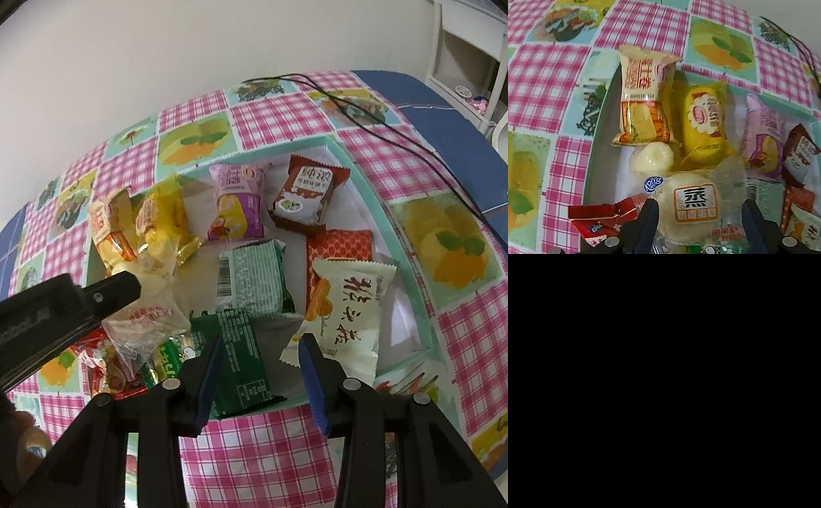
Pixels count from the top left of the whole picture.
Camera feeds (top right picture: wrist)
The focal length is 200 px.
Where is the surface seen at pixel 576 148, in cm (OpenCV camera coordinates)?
(-9.1, 2.0, 19.0)

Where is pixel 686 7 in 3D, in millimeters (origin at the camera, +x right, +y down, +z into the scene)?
(30, -214, 312)

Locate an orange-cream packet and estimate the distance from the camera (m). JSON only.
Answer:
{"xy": [644, 101], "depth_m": 0.176}

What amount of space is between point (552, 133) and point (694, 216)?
16.6cm

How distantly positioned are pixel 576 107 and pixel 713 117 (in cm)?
14.6

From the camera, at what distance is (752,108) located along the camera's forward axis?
219 millimetres

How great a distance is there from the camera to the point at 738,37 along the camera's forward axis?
0.307m

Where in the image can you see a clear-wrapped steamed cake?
[695,210]

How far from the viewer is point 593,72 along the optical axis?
0.229m

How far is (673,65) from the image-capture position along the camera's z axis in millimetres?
191

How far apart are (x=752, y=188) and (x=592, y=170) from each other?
0.499ft

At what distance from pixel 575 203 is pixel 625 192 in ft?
0.168

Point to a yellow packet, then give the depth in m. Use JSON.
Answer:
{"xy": [705, 124], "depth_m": 0.170}

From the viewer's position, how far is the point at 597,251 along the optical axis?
0.227ft

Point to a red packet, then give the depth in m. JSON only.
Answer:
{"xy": [602, 220], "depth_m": 0.129}

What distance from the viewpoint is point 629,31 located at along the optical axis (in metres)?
0.261

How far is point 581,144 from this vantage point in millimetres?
193

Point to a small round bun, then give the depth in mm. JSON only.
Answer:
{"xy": [653, 157], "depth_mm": 162}

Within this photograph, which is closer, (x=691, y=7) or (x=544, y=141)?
(x=544, y=141)

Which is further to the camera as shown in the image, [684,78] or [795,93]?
[795,93]

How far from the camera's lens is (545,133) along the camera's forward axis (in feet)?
0.621

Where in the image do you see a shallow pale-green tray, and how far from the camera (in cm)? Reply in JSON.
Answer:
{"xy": [603, 137], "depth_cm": 18.2}

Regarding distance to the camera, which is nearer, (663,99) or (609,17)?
(663,99)
